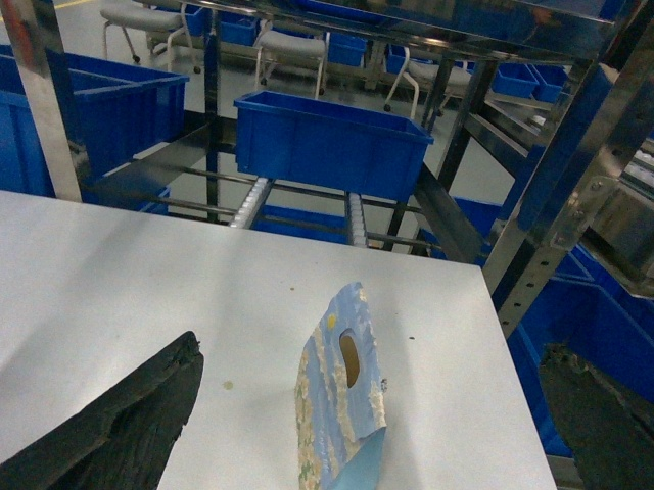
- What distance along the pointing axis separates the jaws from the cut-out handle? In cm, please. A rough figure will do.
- About 14 centimetres
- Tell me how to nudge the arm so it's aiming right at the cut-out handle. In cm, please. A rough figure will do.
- Left 0 centimetres / down 13 centimetres
